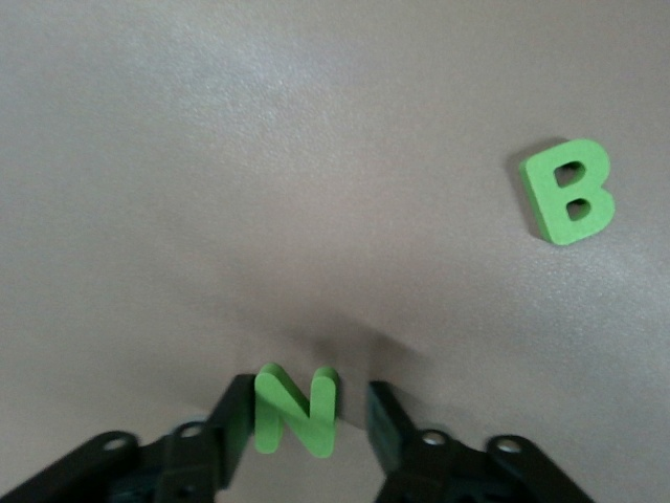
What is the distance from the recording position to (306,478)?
0.515 feet

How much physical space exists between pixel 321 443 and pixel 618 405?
107mm

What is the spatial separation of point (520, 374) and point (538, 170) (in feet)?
0.24

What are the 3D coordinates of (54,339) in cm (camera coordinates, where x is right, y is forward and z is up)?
(-10.9, 15.5, -3.2)

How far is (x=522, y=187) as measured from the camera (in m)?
0.14

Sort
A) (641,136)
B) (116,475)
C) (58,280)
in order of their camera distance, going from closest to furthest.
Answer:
(116,475) → (641,136) → (58,280)

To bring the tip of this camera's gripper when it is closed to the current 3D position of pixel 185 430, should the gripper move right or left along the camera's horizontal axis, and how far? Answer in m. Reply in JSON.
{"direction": "left", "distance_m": 0.034}

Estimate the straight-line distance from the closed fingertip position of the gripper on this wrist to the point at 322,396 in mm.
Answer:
25

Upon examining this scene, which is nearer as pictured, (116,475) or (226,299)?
(116,475)

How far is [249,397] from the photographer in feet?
0.49

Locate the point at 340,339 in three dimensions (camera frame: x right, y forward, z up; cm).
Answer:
(0.1, 14.8, -3.0)

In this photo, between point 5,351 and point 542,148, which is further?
point 5,351

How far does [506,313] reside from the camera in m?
0.14

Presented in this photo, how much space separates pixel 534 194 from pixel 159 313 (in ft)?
0.45

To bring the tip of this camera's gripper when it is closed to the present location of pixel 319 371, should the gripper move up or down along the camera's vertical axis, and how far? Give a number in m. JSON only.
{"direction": "up", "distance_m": 0.020}

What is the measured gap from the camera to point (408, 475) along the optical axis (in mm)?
91

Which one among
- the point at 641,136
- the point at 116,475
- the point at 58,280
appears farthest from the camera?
the point at 58,280

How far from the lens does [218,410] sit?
0.428 feet

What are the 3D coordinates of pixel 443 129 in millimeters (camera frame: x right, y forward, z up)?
(35, 135, 42)

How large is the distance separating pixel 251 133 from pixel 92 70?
2.35 inches

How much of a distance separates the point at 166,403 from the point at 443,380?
4.16 inches

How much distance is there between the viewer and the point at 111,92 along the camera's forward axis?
14.0cm

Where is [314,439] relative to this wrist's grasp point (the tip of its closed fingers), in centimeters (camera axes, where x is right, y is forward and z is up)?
(0.2, -1.8, -0.4)

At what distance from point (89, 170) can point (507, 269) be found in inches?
6.00

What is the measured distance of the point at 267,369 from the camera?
0.15 m

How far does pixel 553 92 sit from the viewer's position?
0.430 feet

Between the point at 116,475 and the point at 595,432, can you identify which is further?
the point at 595,432
